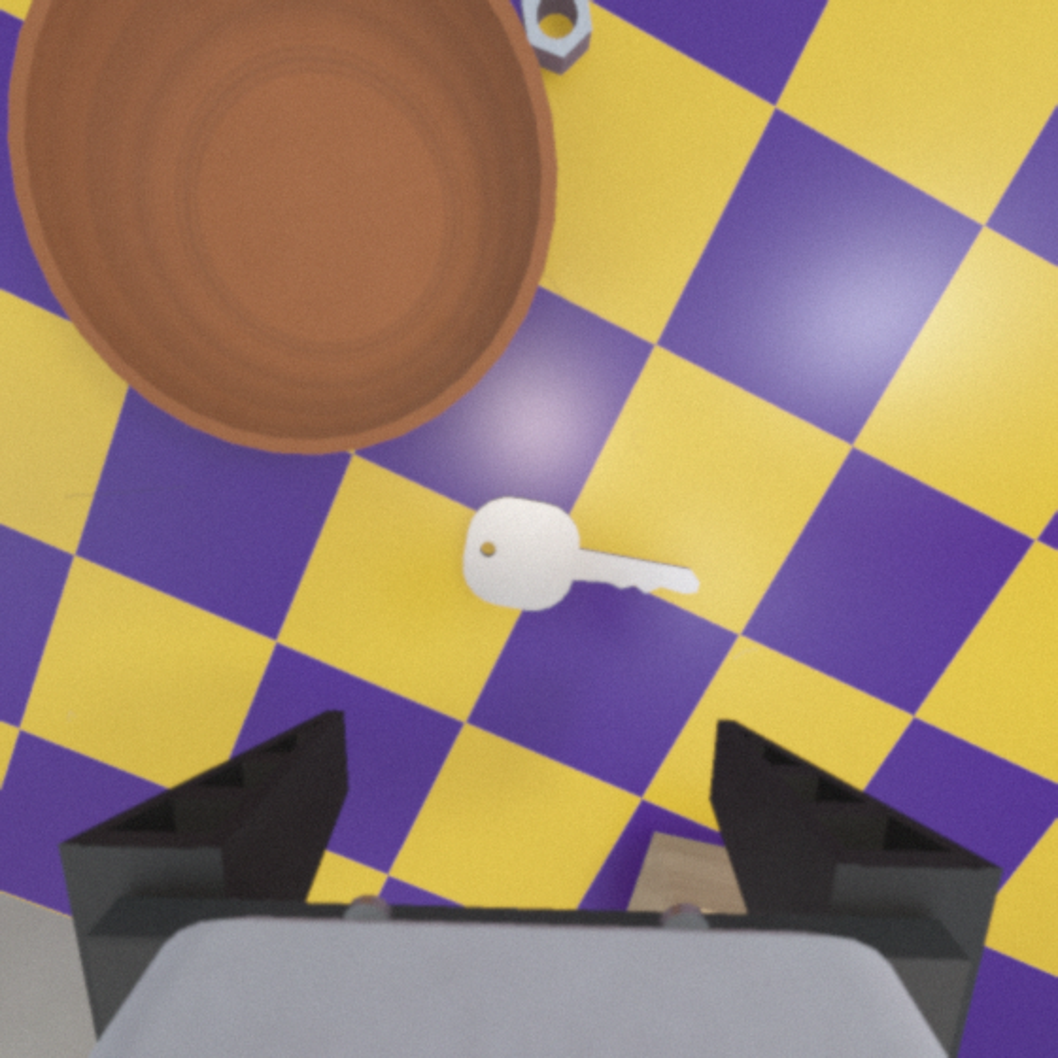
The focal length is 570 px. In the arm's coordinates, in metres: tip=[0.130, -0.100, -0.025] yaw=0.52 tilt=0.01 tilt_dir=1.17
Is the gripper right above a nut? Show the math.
Nut: pixel (563, 50)
Where the gripper would land: (529, 662)
Error right in the picture ≈ 0.005 m
Error up in the picture ≈ 0.135 m
Picture right, in the arm's axes = (cos(yaw), sin(yaw)) = (cos(0.52), sin(0.52)) = (0.868, 0.497)
Picture up, in the arm's axes = (-sin(yaw), cos(yaw)) = (-0.497, 0.868)
Move = error right × picture right + error up × picture up = 0.005 × (0.868, 0.497) + 0.135 × (-0.497, 0.868) = (-0.063, 0.120) m
Goal = tip + move = (0.130, -0.100) + (-0.063, 0.120) = (0.067, 0.020) m
Distance to move = √((-0.063)² + 0.120²) = 0.136 m
Lined up (within 0.02 m)? 0.136 ≥ 0.02, so no
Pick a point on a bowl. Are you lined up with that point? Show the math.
Bowl: pixel (286, 203)
Where the gripper would land: (529, 662)
Error right in the picture ≈ -0.055 m
Error up in the picture ≈ 0.107 m
Picture right, in the arm's axes = (cos(yaw), sin(yaw)) = (cos(0.52), sin(0.52)) = (0.868, 0.497)
Picture up, in the arm's axes = (-sin(yaw), cos(yaw)) = (-0.497, 0.868)
Move = error right × picture right + error up × picture up = -0.055 × (0.868, 0.497) + 0.107 × (-0.497, 0.868) = (-0.101, 0.066) m
Goal = tip + move = (0.130, -0.100) + (-0.101, 0.066) = (0.029, -0.034) m
Distance to move = √((-0.101)² + 0.066²) = 0.121 m
Lined up (within 0.02 m)? 0.121 ≥ 0.02, so no
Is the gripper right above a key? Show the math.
Key: pixel (548, 558)
Where the gripper would land: (529, 662)
Error right in the picture ≈ 0.004 m
Error up in the picture ≈ 0.029 m
Picture right, in the arm's axes = (cos(yaw), sin(yaw)) = (cos(0.52), sin(0.52)) = (0.868, 0.497)
Picture up, in the arm's axes = (-sin(yaw), cos(yaw)) = (-0.497, 0.868)
Move = error right × picture right + error up × picture up = 0.004 × (0.868, 0.497) + 0.029 × (-0.497, 0.868) = (-0.011, 0.027) m
Goal = tip + move = (0.130, -0.100) + (-0.011, 0.027) = (0.119, -0.073) m
Distance to move = √((-0.011)² + 0.027²) = 0.029 m
Lined up (within 0.02 m)? 0.029 ≥ 0.02, so no
